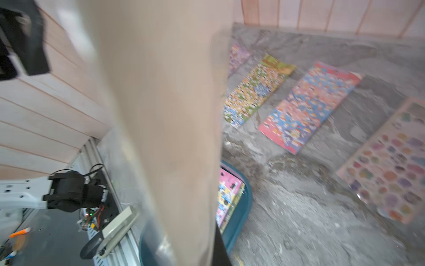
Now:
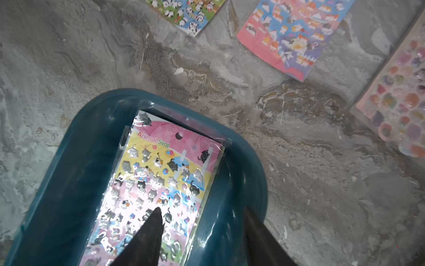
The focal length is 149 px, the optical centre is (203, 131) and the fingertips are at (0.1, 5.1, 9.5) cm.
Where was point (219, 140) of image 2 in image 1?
[241, 179]
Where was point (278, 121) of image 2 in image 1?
[280, 176]
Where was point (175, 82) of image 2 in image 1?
[225, 148]
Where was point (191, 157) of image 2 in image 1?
[226, 185]
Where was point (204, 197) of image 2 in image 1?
[231, 207]
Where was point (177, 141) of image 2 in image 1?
[221, 176]
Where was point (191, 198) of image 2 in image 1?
[224, 206]
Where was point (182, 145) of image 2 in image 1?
[223, 178]
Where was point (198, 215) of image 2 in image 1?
[226, 216]
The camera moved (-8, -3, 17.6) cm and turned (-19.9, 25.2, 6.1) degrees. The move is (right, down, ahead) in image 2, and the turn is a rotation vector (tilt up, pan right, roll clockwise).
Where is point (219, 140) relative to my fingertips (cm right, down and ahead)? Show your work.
Match in image 1: (241, 179)
Lens distortion: small
Corrected for the turn = (241, 179) rotated by (19.9, -25.2, -6.1) degrees = (175, 124)
Disparity in x = 175 - 219 = -44 px
Pixels from centre = 175 - 203 = -28 px
Depth = (focal length × move right - pixels from centre × move ahead) / disparity = (149 × (-8) - (-28) × 17.6) / (-44) = (-1192 - (-492.8)) / (-44) = -699.2 / (-44) = 15.9 cm
Right of the camera = (x - centre x) × depth / focal length = (219 - 203) × 15.9 / 149 = 1.7 cm
Down from the camera = (y - centre y) × depth / focal length = (140 - 131) × 15.9 / 149 = 1.0 cm
From the fingertips = (right, down, depth) - fingertips = (1.7, 1.0, 15.9) - (0.1, 5.1, 9.5) = (1.6, -4.1, 6.4) cm
Would closing now pinch that exact spot? no
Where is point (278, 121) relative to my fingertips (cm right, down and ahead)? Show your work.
Match in image 1: (280, 176)
Lens distortion: small
Corrected for the turn = (280, 176) rotated by (19.9, -25.2, -6.1) degrees = (208, 116)
Disparity in x = 208 - 278 = -70 px
Pixels from centre = 208 - 203 = 5 px
Depth = (focal length × move right - pixels from centre × move ahead) / disparity = (149 × (-8) - 5 × 17.6) / (-70) = (-1192 - 88) / (-70) = -1280 / (-70) = 18.3 cm
Right of the camera = (x - centre x) × depth / focal length = (278 - 203) × 18.3 / 149 = 9.2 cm
Down from the camera = (y - centre y) × depth / focal length = (121 - 131) × 18.3 / 149 = -1.2 cm
From the fingertips = (right, down, depth) - fingertips = (9.2, -1.2, 18.3) - (0.1, 5.1, 9.5) = (9.1, -6.3, 8.8) cm
Would closing now pinch that exact spot? no
